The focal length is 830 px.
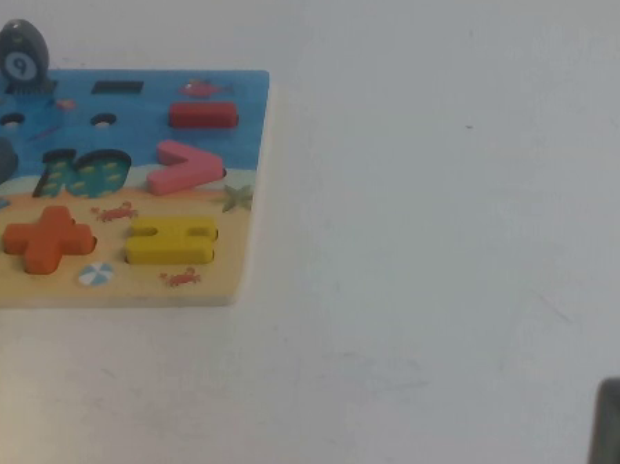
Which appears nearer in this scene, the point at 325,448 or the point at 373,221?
the point at 325,448

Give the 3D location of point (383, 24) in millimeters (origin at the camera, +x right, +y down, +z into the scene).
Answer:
(44, -126, 514)

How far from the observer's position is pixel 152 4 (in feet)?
1.805

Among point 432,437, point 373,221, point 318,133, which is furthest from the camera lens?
point 318,133

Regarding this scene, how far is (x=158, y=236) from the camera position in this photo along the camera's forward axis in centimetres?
35.3

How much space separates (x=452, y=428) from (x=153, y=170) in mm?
195

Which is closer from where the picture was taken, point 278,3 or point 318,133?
point 318,133

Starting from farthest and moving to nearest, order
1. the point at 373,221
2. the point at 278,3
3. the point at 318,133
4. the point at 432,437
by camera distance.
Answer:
the point at 278,3 > the point at 318,133 > the point at 373,221 > the point at 432,437

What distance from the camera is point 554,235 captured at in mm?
351

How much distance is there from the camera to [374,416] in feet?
0.920

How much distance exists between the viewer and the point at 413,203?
1.239 feet

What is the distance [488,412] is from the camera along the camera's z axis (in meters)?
0.277

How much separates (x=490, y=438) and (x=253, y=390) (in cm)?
8.5

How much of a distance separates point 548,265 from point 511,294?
2.5 cm

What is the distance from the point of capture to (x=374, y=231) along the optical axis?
363 millimetres

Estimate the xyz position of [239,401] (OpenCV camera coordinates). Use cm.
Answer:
(-2.5, 6.0, 29.2)

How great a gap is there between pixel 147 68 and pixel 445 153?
0.613 feet

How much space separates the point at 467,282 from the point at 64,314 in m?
0.162

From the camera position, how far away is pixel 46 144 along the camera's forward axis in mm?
422

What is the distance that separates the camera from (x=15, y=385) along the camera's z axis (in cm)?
30.9

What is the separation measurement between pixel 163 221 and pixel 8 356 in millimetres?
84

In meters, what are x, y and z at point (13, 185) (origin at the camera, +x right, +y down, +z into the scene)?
(-0.138, -0.021, 0.398)

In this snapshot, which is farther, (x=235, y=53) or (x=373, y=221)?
(x=235, y=53)
